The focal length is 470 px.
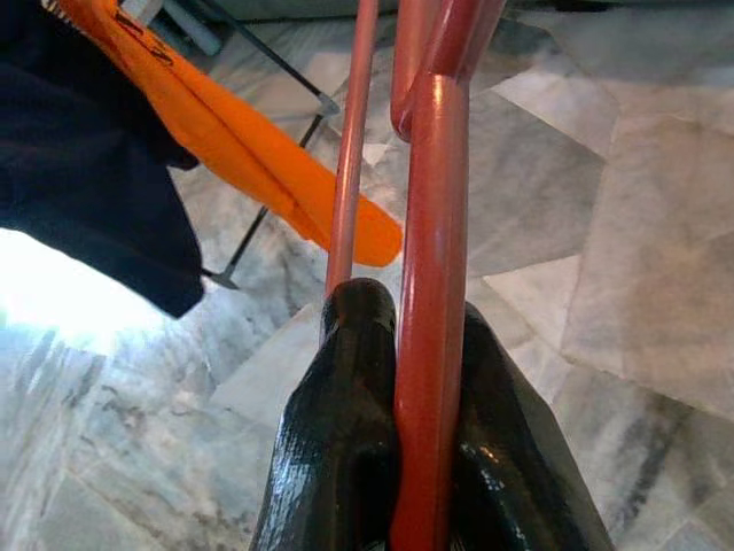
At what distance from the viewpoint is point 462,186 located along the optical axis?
0.067 metres

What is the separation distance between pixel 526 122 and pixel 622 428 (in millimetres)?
604

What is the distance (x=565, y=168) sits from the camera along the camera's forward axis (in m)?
0.869

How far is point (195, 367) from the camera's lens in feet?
3.706

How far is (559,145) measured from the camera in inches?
35.11

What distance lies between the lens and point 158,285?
20.46 inches

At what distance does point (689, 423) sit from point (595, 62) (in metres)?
0.697

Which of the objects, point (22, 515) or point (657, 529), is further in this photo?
point (22, 515)

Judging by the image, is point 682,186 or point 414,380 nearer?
point 414,380

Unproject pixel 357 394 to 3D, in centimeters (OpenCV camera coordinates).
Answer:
(-0.2, 1.6, 6.2)

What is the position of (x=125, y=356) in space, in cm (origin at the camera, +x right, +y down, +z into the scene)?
(-68.8, 22.8, 129.9)

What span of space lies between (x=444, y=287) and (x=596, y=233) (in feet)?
2.722

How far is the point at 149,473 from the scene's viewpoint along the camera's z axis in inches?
42.03

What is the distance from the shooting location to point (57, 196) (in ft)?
1.392

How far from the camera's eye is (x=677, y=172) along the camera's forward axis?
78.9 centimetres

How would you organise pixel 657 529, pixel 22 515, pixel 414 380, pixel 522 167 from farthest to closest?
pixel 22 515 > pixel 522 167 > pixel 657 529 > pixel 414 380

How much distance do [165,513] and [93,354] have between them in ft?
2.025

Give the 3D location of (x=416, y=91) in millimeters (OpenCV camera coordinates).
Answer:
(7, -28, 71)

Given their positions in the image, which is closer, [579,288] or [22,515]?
[579,288]

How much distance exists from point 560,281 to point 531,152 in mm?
282

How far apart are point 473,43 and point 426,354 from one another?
0.044 m

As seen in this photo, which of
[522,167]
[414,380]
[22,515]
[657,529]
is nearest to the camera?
[414,380]

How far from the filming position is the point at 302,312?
102.2 cm
